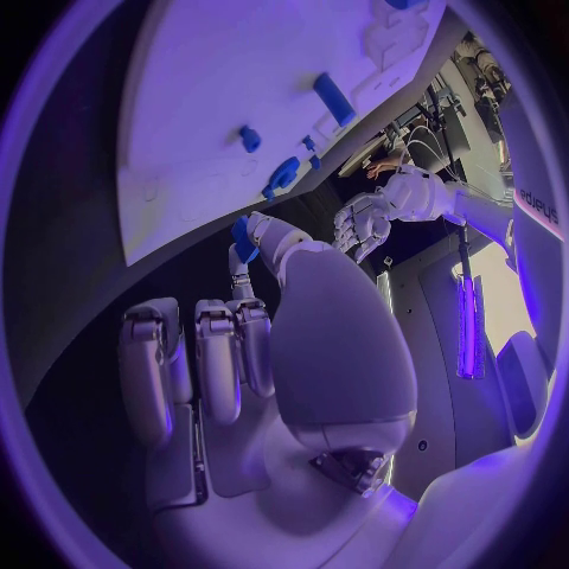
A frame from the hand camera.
Prompt: How far away does pixel column 211, row 217 sit from the point where this was shot, in m? A rough figure will do.
Response: 0.2 metres

Prompt: Pixel column 396, row 275 and pixel column 313, row 224: which is further from the camera?
Response: pixel column 396, row 275

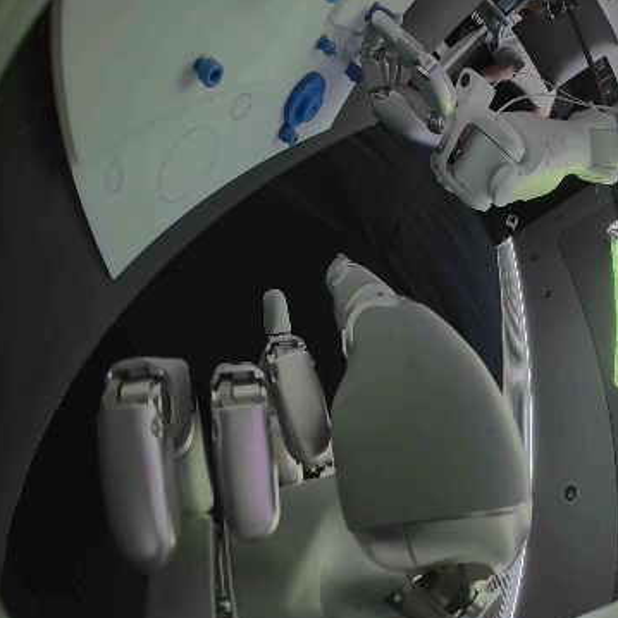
Prompt: How far away does pixel column 531, row 222 sit from the point where this was shot, in m? A rough figure will do.
Response: 1.8 metres

Prompt: Pixel column 424, row 202 and pixel column 241, row 105: which is further from the camera?
Response: pixel column 424, row 202

